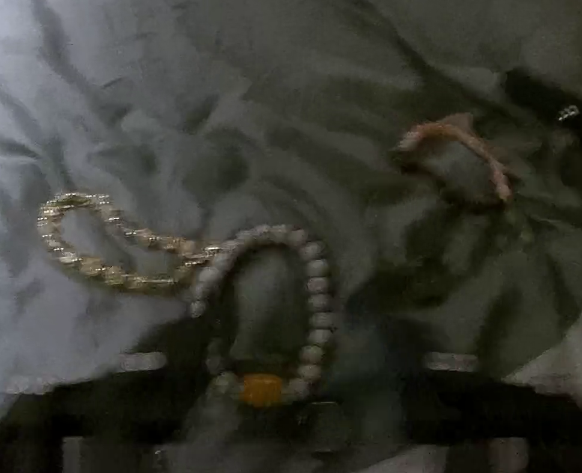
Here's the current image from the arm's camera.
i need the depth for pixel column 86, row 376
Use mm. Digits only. 106
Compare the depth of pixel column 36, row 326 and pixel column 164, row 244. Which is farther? pixel column 164, row 244
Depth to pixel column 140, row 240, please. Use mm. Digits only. 144
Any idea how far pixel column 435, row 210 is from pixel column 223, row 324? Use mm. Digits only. 111
